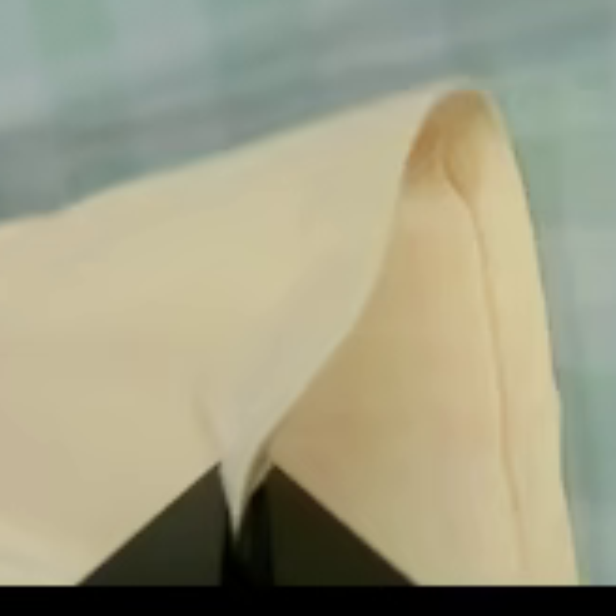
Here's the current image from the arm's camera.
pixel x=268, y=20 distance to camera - 0.26 meters
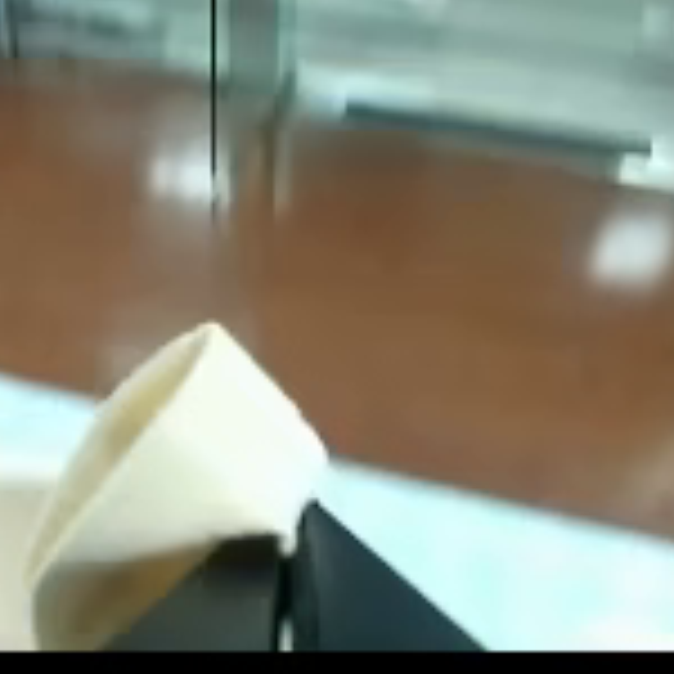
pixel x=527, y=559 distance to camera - 0.86 meters
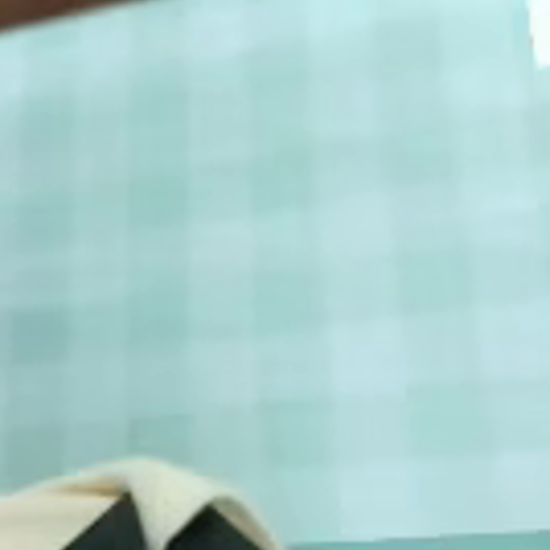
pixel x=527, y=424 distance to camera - 0.49 meters
